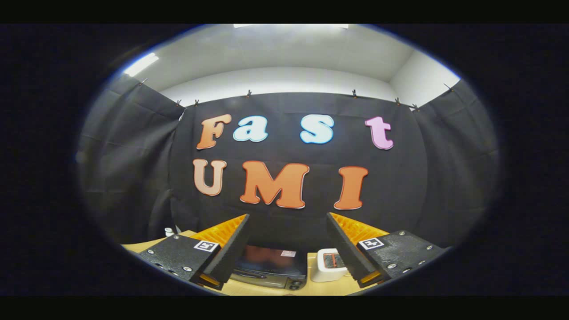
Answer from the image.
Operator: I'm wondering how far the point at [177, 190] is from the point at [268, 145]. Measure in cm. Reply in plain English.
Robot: Between the point at [268, 145] and the point at [177, 190], the distance is 89.4 cm.
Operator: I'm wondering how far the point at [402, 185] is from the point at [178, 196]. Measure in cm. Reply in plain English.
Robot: Between the point at [178, 196] and the point at [402, 185], the distance is 176.8 cm.
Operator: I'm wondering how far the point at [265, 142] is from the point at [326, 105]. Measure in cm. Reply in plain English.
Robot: Between the point at [326, 105] and the point at [265, 142], the distance is 55.5 cm.
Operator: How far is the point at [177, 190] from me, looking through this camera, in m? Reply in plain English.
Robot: The z-distance from the camera to the point at [177, 190] is 0.952 m.
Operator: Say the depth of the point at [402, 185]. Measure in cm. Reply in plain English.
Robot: The camera is separated from the point at [402, 185] by 81.1 cm.
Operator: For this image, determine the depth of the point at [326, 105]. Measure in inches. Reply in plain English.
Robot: The point at [326, 105] appears at a camera distance of 38.5 in.
